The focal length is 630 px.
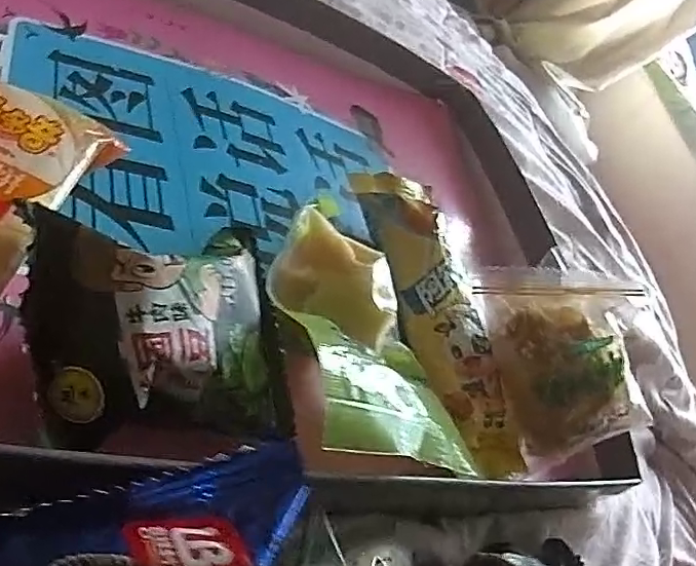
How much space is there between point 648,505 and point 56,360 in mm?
334

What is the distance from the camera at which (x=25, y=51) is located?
181 mm

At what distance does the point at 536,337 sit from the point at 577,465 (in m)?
0.077

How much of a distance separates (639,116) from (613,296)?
1.772 metres

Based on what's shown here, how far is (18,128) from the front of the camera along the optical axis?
0.417 ft

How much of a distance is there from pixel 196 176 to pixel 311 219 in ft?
0.151

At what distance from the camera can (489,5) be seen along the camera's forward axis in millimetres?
1715

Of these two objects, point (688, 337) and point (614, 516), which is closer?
point (614, 516)

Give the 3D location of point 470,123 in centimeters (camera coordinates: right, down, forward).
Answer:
(7.2, -8.9, 34.3)

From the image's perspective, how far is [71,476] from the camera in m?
0.091

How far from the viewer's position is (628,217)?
1695 millimetres

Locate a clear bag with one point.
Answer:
(559, 360)

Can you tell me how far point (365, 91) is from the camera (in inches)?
12.44

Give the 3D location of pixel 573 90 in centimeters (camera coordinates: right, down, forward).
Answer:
(64.2, -53.5, 161.8)

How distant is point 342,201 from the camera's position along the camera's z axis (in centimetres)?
24.1

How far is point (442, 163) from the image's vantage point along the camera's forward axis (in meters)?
0.320

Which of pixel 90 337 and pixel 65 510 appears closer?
pixel 65 510

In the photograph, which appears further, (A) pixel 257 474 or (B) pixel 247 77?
(B) pixel 247 77
